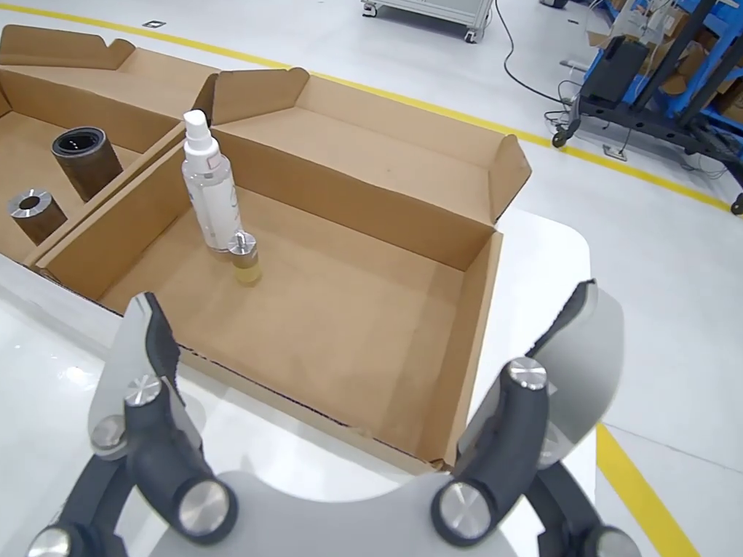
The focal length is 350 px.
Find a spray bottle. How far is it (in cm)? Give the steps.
Pixel: (210, 182)
Endpoints: (187, 188), (232, 173)
Size in the image = √((232 - 187)² + (188 - 173)²) = 47 px
Actual size ≈ 4.1 cm
Distance = focal length × actual size / size in the image = 350 × 4.1 / 47 = 30.5 cm
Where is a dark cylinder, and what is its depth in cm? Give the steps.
Pixel: (83, 163)
Endpoints: (64, 173), (111, 144)
Size in the image = √((111 - 64)² + (173 - 144)²) = 55 px
Actual size ≈ 5.3 cm
Distance = focal length × actual size / size in the image = 350 × 5.3 / 55 = 33.7 cm
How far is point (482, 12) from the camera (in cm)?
220.2
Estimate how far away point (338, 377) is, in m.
0.293
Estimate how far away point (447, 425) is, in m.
0.227
